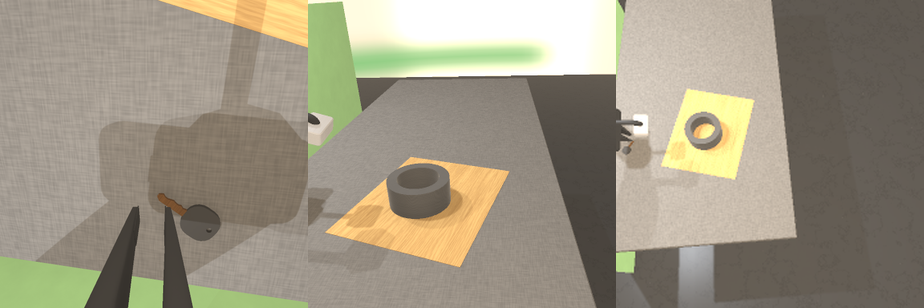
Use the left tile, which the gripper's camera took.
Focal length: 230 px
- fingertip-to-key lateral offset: 0.027 metres right
